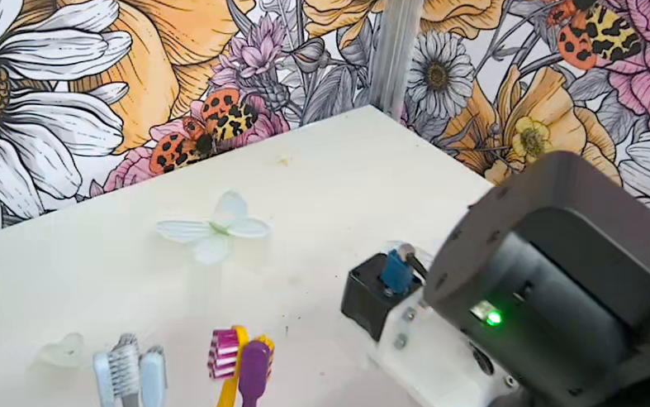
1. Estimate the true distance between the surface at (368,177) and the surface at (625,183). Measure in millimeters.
Around 301 mm
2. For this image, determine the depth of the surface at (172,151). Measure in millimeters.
Around 670 mm
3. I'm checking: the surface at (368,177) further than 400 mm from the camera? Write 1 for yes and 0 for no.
1
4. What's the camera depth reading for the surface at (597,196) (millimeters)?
Around 177 mm
